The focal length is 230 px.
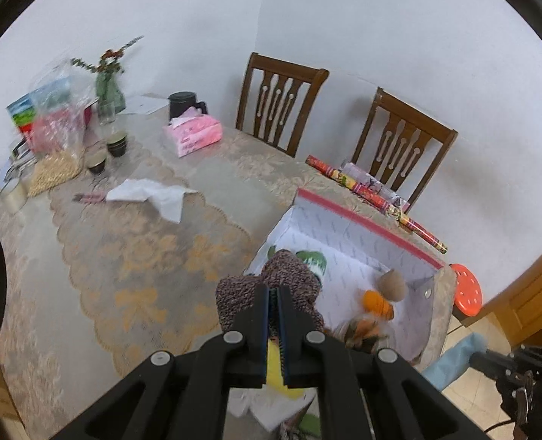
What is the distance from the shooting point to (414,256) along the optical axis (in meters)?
0.316

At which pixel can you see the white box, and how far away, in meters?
(369,249), 0.363 meters

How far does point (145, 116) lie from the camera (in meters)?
0.685

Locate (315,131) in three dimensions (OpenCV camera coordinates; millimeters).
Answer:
(254, -501, 1238)

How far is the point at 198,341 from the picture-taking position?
26.2 centimetres

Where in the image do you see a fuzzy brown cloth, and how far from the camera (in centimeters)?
(275,280), 13.1 centimeters

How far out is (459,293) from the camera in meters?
0.744

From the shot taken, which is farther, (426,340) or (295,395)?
(426,340)

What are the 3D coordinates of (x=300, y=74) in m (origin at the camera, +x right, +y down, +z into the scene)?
(0.130, -0.638, 0.866)

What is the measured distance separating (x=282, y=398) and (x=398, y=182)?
0.997 m

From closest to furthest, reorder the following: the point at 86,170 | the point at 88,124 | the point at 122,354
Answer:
the point at 122,354
the point at 86,170
the point at 88,124

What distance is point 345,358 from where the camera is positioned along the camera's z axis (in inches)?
2.56

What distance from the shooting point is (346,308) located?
1.050 feet

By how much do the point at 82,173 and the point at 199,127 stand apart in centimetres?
33.8

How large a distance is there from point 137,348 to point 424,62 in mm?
1310

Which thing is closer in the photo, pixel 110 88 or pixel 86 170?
pixel 86 170

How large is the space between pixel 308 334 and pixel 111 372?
0.298 meters

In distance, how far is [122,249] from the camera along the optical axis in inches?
13.09

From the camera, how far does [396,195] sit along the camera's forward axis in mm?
920
